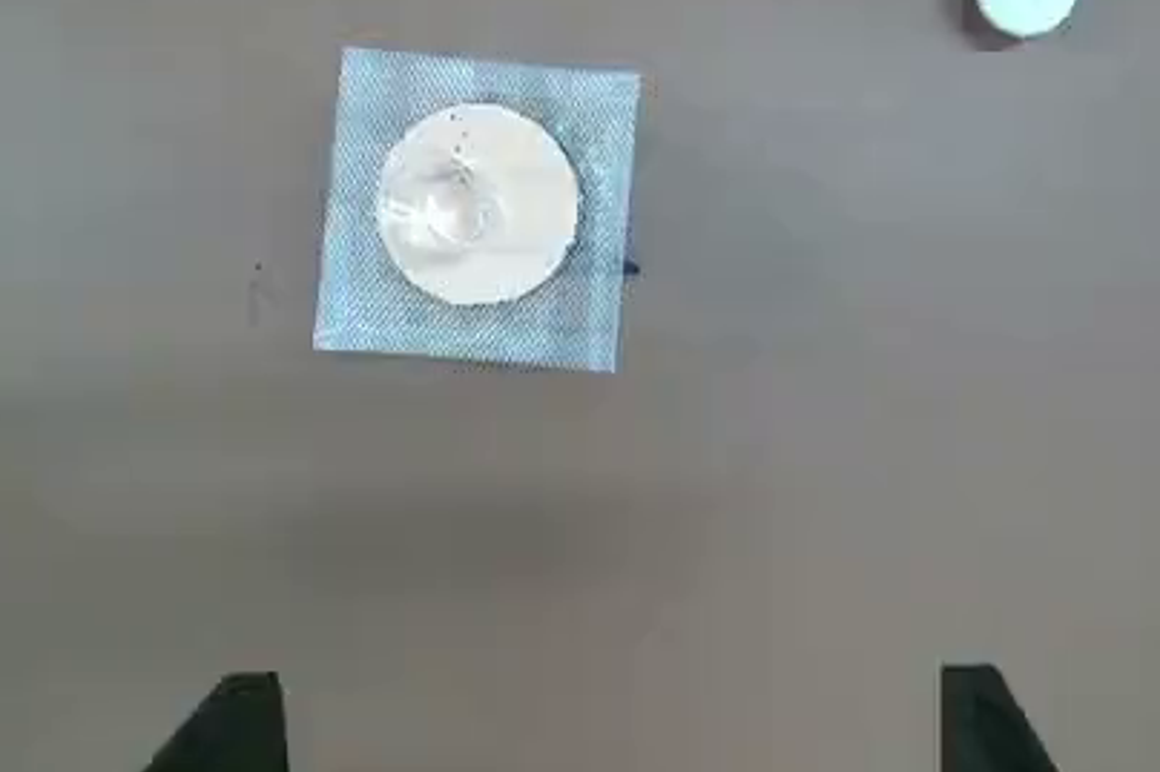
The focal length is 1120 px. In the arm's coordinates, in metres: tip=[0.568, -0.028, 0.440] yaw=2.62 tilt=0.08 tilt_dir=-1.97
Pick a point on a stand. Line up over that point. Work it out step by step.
Stand: pixel (472, 208)
Where the gripper would land: (680, 360)
Gap right in the image ≈ -0.082 m
Gap up in the image ≈ 0.078 m
Image right, in the arm's axes = (cos(yaw), sin(yaw)) = (cos(2.62), sin(2.62)) = (-0.867, 0.498)
Image up, in the arm's axes = (-sin(yaw), cos(yaw)) = (-0.498, -0.867)
Move = gap right · image right + gap up · image up = -0.082 · (-0.867, 0.498) + 0.078 · (-0.498, -0.867) = (0.032, -0.108) m
Target = tip + move = (0.568, -0.028) + (0.032, -0.108) = (0.600, -0.136) m
Distance to move = √(0.032² + (-0.108)²) = 0.113 m
Lined up to begin with (within 0.02 m)? 0.113 ≥ 0.02, so no
